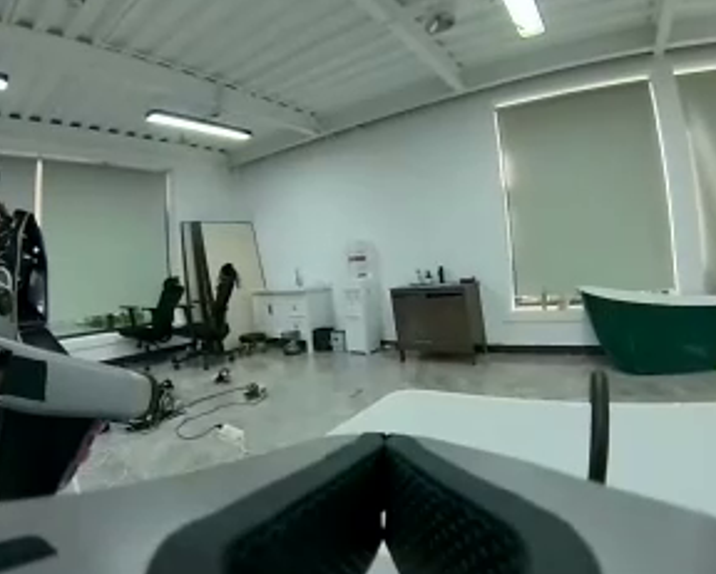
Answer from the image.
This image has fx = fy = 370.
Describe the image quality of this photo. The image is somewhat soft and low in detail, with wide-angle distortion bending the straight lines.
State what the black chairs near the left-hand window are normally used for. They are normally used for sitting on, such as at a desk.
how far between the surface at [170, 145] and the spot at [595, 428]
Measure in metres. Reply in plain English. Roughly 5.71 m.
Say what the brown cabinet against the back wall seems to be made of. Dark brown wood or wood-effect board
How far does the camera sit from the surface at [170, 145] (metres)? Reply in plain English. Maybe 4.79 m.
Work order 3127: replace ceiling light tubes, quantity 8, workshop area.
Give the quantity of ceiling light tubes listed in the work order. 8 tubes
